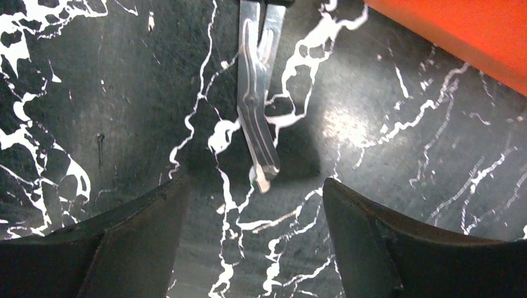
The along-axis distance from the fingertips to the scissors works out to 0.035 m.
